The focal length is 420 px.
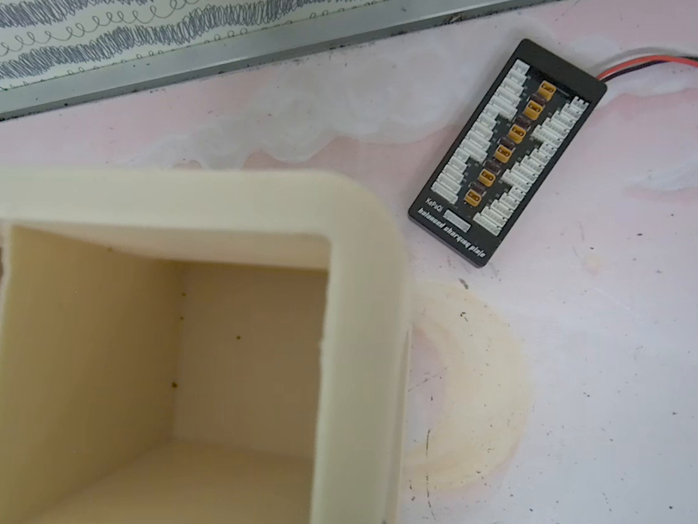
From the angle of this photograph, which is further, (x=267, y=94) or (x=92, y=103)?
(x=92, y=103)

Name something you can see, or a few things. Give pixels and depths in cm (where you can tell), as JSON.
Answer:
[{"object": "organiser", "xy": [362, 338]}, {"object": "charging board", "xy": [509, 148], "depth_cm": 31.5}]

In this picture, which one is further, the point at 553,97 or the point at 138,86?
the point at 138,86

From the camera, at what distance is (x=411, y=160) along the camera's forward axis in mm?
341

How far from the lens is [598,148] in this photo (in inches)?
12.65

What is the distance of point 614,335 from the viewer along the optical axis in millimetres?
308

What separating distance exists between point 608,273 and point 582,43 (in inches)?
6.25

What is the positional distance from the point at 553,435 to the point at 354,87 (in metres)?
0.292

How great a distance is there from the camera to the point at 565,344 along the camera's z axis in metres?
0.313

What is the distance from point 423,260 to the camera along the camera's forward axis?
0.333m

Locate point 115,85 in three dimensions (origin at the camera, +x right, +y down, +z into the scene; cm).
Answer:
(-22.5, -15.6, 40.4)

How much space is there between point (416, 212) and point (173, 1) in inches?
9.77

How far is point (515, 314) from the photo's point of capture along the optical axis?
12.58 inches

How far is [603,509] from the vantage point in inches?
11.77

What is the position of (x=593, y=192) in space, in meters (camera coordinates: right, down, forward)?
(0.176, -0.046, 0.319)

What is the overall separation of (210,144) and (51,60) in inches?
7.00

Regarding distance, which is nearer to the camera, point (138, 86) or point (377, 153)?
point (377, 153)

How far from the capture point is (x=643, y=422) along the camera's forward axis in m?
0.301
